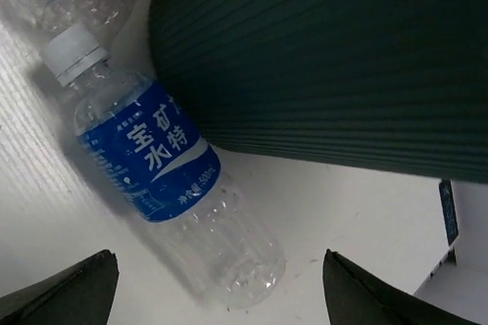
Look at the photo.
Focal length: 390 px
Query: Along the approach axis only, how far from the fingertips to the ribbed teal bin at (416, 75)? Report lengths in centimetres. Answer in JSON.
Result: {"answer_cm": 2.8}
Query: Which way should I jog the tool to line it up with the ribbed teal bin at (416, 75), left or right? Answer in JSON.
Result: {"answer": "right"}
